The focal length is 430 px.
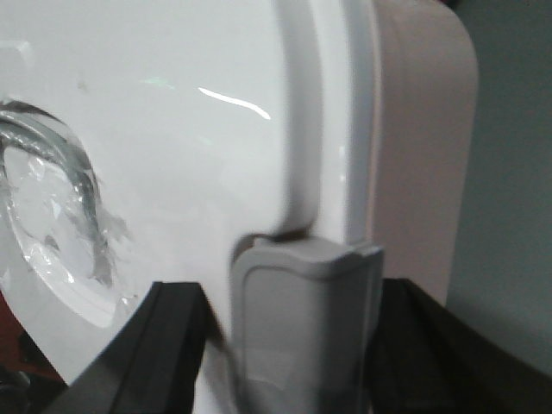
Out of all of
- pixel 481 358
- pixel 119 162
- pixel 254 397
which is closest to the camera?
pixel 481 358

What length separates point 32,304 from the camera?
258mm

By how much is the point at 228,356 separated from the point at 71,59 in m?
0.09

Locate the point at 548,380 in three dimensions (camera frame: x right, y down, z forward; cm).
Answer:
(4.3, 3.0, 6.7)

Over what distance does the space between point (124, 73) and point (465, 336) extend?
9.7 centimetres

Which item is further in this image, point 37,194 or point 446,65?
point 37,194

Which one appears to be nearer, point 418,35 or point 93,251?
point 418,35

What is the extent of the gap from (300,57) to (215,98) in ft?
0.08

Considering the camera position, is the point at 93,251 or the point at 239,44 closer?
the point at 239,44

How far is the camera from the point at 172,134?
102 millimetres

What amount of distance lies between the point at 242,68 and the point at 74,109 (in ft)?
0.24

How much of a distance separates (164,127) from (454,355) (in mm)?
78

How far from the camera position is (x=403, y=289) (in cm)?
9.9

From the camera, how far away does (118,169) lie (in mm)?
122

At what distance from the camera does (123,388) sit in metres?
0.07

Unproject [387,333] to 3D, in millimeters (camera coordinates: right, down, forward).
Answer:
(22, 28, 86)

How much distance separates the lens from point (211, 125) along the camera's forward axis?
9.3 cm

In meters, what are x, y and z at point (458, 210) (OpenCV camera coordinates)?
(0.052, 0.005, 0.122)

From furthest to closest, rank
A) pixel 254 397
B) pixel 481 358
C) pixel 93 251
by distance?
pixel 93 251, pixel 254 397, pixel 481 358

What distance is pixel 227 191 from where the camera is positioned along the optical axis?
0.10 metres

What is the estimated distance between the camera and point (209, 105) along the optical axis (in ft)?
0.30

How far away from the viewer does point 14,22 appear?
0.456 feet
